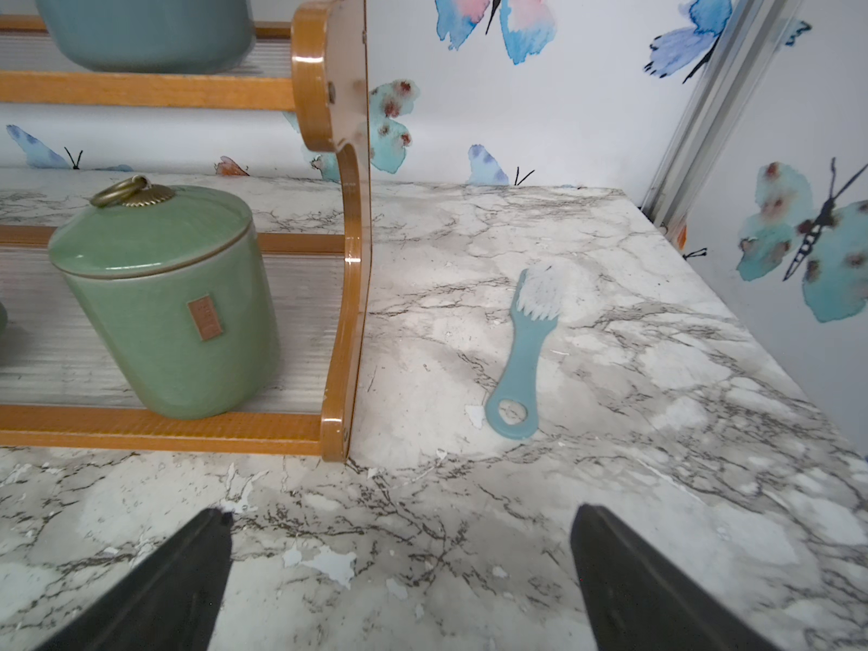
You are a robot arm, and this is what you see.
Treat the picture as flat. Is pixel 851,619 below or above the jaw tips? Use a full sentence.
In the picture, pixel 851,619 is below the jaw tips.
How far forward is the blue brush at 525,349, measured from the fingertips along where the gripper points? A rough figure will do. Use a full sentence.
Depth-wise, along the approach, the blue brush at 525,349 lies in front of the fingers by 157 millimetres.
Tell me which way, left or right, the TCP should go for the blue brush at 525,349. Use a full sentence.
Measured against the claw, the blue brush at 525,349 lies right.
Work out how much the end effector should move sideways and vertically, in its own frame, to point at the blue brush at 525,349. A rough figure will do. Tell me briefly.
You'd move 85 millimetres right and 40 millimetres down.
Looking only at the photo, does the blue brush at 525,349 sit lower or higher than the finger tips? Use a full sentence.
In the photo, the blue brush at 525,349 appears higher than the finger tips.
